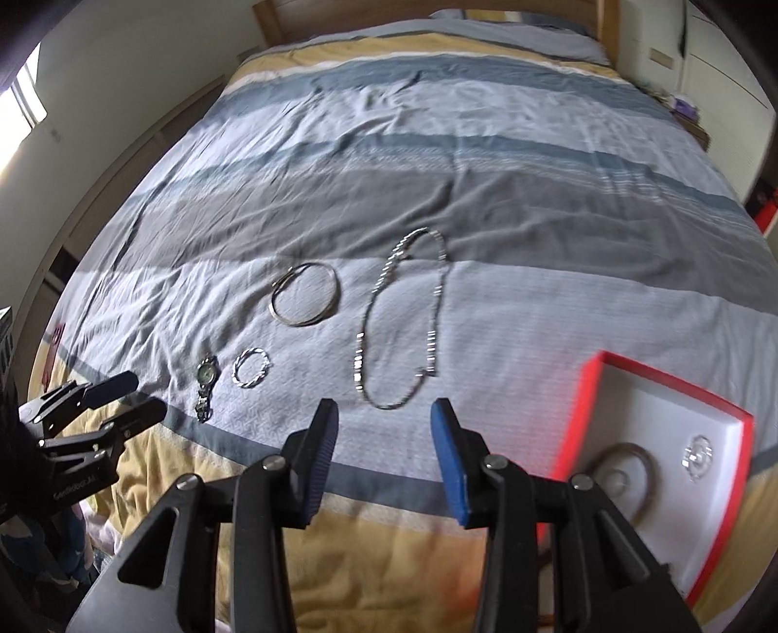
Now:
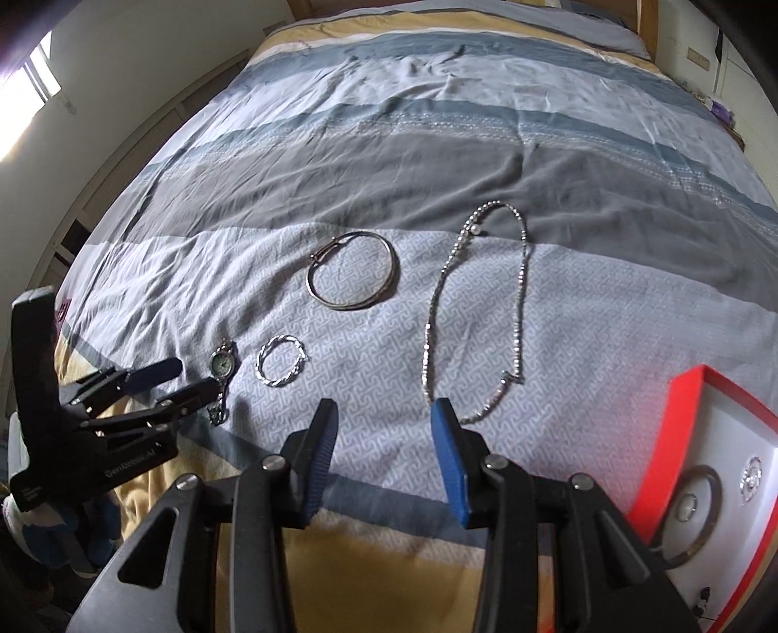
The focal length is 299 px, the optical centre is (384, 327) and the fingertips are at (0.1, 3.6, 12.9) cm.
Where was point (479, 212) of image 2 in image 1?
[407, 238]
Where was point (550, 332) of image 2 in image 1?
[461, 334]
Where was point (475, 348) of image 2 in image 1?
[398, 350]
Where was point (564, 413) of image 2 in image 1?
[473, 399]
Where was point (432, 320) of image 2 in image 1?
[364, 330]
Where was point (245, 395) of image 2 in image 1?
[224, 396]
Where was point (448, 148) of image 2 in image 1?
[388, 182]
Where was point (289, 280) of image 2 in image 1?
[257, 304]
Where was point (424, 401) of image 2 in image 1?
[357, 393]
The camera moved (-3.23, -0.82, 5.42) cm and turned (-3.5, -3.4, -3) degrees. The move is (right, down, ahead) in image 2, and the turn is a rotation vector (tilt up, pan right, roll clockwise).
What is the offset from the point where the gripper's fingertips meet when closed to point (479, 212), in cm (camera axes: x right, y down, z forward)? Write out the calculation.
Same point in image 1: (407, 238)
Lens distortion: too large to triangulate
Depth ≈ 21.8 cm
Right of the camera ≈ 7.6 cm
Down from the camera ≈ -9.3 cm
From the fingertips = (right, down, depth) - fingertips = (7.6, -9.3, 21.8) - (0.1, 3.6, 12.9) = (7.5, -12.9, 8.9) cm
Between the fingers? no
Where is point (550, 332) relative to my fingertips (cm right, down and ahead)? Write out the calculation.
Same point in image 1: (461, 334)
Lens distortion: too large to triangulate
Depth ≈ 16.9 cm
Right of the camera ≈ 10.6 cm
Down from the camera ≈ 0.3 cm
From the fingertips = (right, down, depth) - fingertips = (10.6, 0.3, 16.9) - (0.1, 3.6, 12.9) = (10.5, -3.3, 4.0) cm
Between the fingers? no
